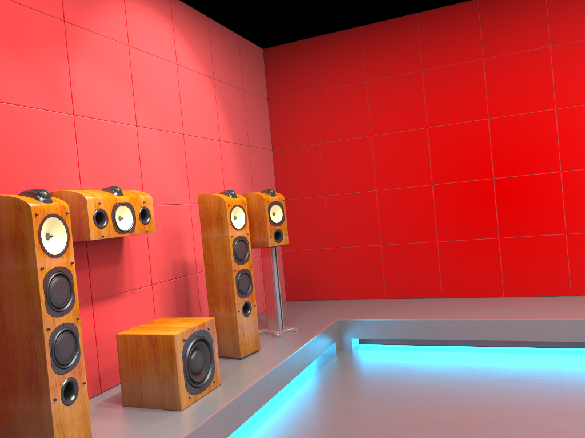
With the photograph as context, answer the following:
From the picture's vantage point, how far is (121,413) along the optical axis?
2.41 meters

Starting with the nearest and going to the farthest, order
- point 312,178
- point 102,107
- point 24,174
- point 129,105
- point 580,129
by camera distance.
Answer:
point 24,174, point 102,107, point 129,105, point 580,129, point 312,178

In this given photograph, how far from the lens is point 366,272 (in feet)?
15.4

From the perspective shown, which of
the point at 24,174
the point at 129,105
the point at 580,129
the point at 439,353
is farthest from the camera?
the point at 580,129

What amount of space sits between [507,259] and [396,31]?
2197mm

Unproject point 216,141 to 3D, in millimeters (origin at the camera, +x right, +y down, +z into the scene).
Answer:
(-603, -616, 4034)

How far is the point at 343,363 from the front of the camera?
3.67 metres

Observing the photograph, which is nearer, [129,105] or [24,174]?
[24,174]

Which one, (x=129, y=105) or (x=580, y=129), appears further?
(x=580, y=129)

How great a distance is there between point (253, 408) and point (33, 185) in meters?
1.56

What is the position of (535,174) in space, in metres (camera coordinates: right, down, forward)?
(1.97, -0.36, 4.11)

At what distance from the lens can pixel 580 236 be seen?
4.01 metres

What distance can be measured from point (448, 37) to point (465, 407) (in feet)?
9.99

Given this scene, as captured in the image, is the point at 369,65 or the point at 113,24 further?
the point at 369,65

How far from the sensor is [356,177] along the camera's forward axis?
4686 mm

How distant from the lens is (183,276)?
11.4ft

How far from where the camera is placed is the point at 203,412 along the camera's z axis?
233 centimetres

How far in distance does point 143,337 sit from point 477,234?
2986 mm

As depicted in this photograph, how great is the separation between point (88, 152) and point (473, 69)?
3146mm

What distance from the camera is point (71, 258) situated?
6.35 ft

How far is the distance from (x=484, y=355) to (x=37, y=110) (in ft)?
10.4

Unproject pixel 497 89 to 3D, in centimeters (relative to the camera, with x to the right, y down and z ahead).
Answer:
(169, -107, 418)

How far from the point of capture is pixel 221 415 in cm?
235
